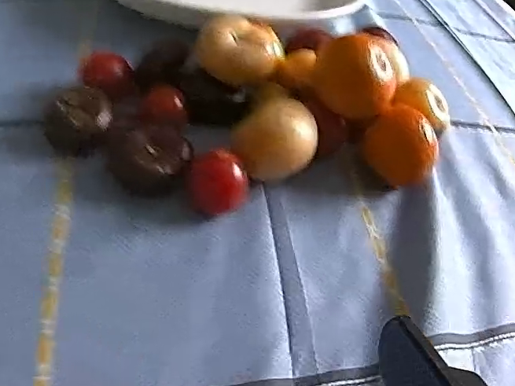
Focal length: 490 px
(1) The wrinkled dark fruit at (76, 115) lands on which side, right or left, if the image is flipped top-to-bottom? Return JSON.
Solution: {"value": "left"}
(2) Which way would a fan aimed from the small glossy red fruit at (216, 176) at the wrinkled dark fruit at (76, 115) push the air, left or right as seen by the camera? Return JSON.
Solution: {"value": "left"}
